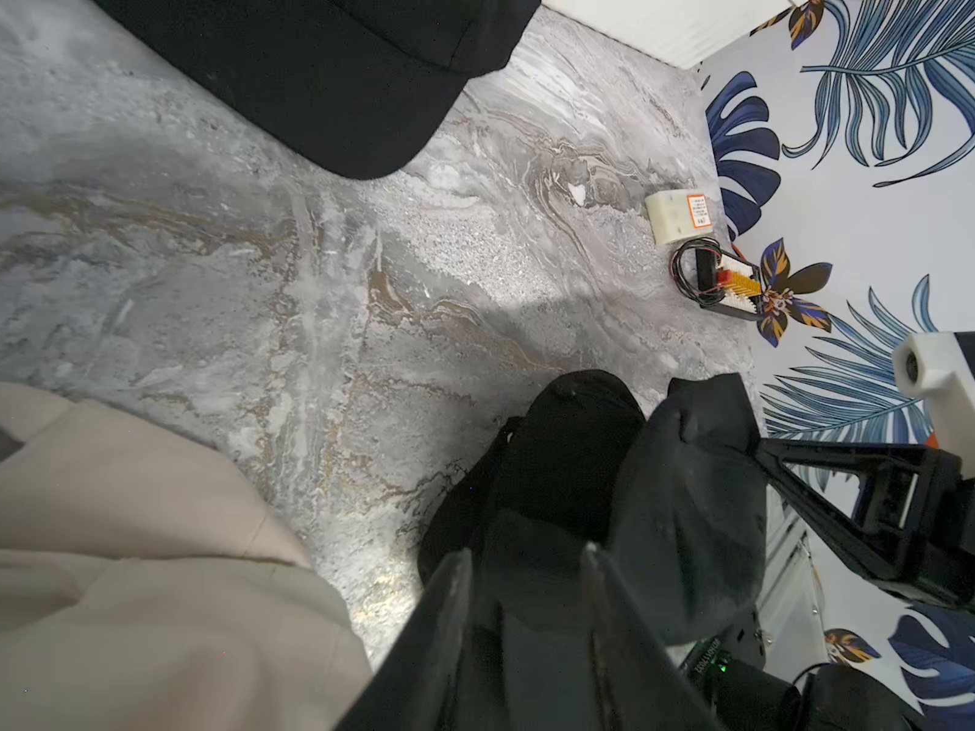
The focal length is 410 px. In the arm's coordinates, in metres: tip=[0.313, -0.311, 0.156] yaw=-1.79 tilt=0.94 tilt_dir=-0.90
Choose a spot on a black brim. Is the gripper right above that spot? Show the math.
Black brim: at (288, 59)
Where the gripper would land: (339, 505)
Gap right in the image ≈ -0.046 m
Gap up in the image ≈ 0.197 m
Image right, in the arm's axes = (cos(yaw), sin(yaw)) = (cos(-1.79), sin(-1.79)) = (-0.217, -0.976)
Image up, in the arm's axes = (-sin(yaw), cos(yaw)) = (0.976, -0.217)
Move = gap right × image right + gap up × image up = -0.046 × (-0.217, -0.976) + 0.197 × (0.976, -0.217) = (0.202, 0.002) m
New position = tip + move = (0.313, -0.311) + (0.202, 0.002) = (0.515, -0.309) m
Length of the move = √(0.202² + 0.002²) = 0.202 m
Lined up (within 0.02 m)? 0.202 ≥ 0.02, so no
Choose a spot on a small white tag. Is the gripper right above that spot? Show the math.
Small white tag: at (698, 206)
Where the gripper would land: (339, 505)
Gap right in the image ≈ 0.343 m
Gap up in the image ≈ 0.263 m
Image right, in the arm's axes = (cos(yaw), sin(yaw)) = (cos(-1.79), sin(-1.79)) = (-0.217, -0.976)
Image up, in the arm's axes = (-sin(yaw), cos(yaw)) = (0.976, -0.217)
Move = gap right × image right + gap up × image up = 0.343 × (-0.217, -0.976) + 0.263 × (0.976, -0.217) = (0.182, -0.392) m
New position = tip + move = (0.313, -0.311) + (0.182, -0.392) = (0.495, -0.703) m
Length of the move = √(0.182² + (-0.392)²) = 0.432 m
Lined up (within 0.02 m)? 0.432 ≥ 0.02, so no
